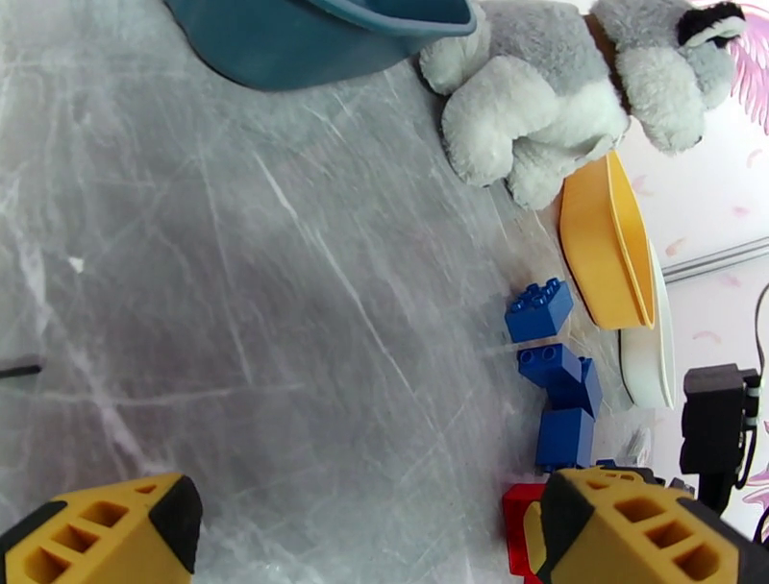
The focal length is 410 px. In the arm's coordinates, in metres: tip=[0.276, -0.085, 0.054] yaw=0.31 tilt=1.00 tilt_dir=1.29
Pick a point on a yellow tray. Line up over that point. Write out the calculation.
Yellow tray: at (605, 240)
Spot straight below the gripper: (281, 475)
Gap right in the picture ≈ 0.266 m
Gap up in the picture ≈ 0.161 m
Picture right, in the arm's axes = (cos(yaw), sin(yaw)) = (cos(0.31), sin(0.31)) = (0.952, 0.305)
Picture up, in the arm's axes = (-sin(yaw), cos(yaw)) = (-0.305, 0.952)
Move = gap right · picture right + gap up · picture up = 0.266 · (0.952, 0.305) + 0.161 · (-0.305, 0.952) = (0.204, 0.234) m
New position = tip + move = (0.276, -0.085) + (0.204, 0.234) = (0.480, 0.149) m
Distance to move = √(0.204² + 0.234²) = 0.310 m
Lined up to begin with (within 0.02 m)? 0.310 ≥ 0.02, so no
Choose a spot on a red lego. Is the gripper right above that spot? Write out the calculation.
Red lego: at (522, 496)
Spot straight below the gripper: (281, 475)
Gap right in the picture ≈ 0.148 m
Gap up in the picture ≈ -0.029 m
Picture right, in the arm's axes = (cos(yaw), sin(yaw)) = (cos(0.31), sin(0.31)) = (0.952, 0.305)
Picture up, in the arm's axes = (-sin(yaw), cos(yaw)) = (-0.305, 0.952)
Move = gap right · picture right + gap up · picture up = 0.148 · (0.952, 0.305) + (-0.029) · (-0.305, 0.952) = (0.150, 0.018) m
New position = tip + move = (0.276, -0.085) + (0.150, 0.018) = (0.426, -0.067) m
Distance to move = √(0.150² + 0.018²) = 0.151 m
Lined up (within 0.02 m)? 0.151 ≥ 0.02, so no
